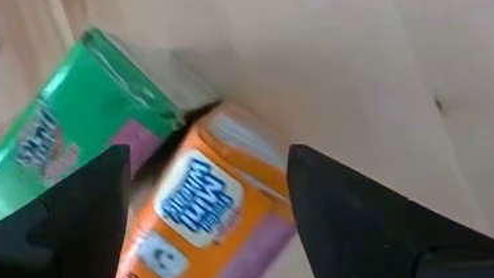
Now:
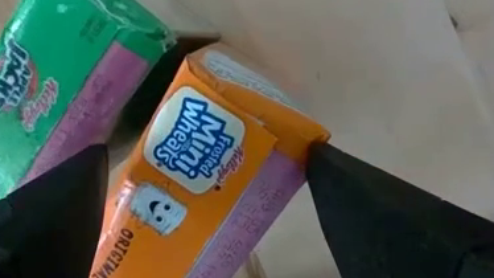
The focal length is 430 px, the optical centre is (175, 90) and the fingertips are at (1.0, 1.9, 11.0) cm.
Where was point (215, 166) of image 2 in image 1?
[215, 223]
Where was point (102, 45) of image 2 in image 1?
[120, 120]
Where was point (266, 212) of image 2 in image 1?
[258, 268]
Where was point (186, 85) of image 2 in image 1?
[194, 148]
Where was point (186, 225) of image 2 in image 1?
[187, 275]
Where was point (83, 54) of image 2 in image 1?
[104, 126]
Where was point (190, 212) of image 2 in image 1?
[191, 263]
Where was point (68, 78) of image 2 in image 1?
[88, 145]
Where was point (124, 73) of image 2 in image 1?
[138, 144]
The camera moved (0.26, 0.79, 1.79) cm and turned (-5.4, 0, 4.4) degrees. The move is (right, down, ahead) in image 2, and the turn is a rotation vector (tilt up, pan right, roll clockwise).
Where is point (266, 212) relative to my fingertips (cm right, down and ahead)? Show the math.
In image 1: (258, 268)
Lens distortion: small
Corrected for the turn = (258, 268) rotated by (5.4, 0, -4.4) degrees = (267, 216)
Shift in y = 216 - 212 = 4 px, too small to triangulate
Depth by eye ≈ 10.6 cm
Right of the camera = (x - centre x) * depth / focal length = (266 - 175) * 10.6 / 430 = 2.2 cm
Down from the camera = (y - centre y) * depth / focal length = (212 - 90) * 10.6 / 430 = 3.0 cm
Offset = (right, down, depth) - fingertips = (2.2, 3.0, 10.6) - (1.0, 1.9, 11.0) = (1.2, 1.1, -0.4) cm
Between the fingers? yes
